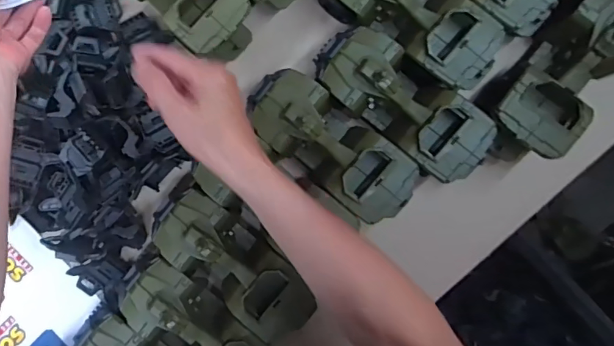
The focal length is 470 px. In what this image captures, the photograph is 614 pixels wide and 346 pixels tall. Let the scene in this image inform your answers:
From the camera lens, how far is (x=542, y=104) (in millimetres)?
500

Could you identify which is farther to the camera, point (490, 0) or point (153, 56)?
point (490, 0)

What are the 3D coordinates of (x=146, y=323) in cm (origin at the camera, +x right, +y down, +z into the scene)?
(-16.7, 15.5, 47.4)

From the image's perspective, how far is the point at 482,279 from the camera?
1.09 meters

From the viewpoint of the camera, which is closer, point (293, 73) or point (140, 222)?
point (293, 73)

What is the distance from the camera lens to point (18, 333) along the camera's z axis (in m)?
0.53

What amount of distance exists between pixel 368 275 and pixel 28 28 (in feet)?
1.22

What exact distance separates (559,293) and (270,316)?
0.69 meters

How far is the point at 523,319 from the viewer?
107.0 centimetres

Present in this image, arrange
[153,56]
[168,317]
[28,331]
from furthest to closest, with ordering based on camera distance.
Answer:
[28,331]
[168,317]
[153,56]

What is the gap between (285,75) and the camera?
0.48m

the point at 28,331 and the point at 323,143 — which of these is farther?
the point at 28,331

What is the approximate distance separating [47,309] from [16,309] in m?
0.04

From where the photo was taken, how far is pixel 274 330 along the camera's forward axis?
0.50 m

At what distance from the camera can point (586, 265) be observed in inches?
47.27

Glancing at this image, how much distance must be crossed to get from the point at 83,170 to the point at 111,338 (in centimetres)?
17.8

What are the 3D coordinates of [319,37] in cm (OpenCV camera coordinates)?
(1.1, -15.4, 53.6)

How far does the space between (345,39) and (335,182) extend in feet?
0.47

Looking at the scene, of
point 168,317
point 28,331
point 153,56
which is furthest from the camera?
point 28,331

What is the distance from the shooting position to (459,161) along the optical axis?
489mm

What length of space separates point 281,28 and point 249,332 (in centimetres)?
33.2

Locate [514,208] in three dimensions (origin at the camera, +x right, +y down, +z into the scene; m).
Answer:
(0.211, 0.035, 0.549)

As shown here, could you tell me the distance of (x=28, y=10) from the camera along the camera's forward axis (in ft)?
1.28
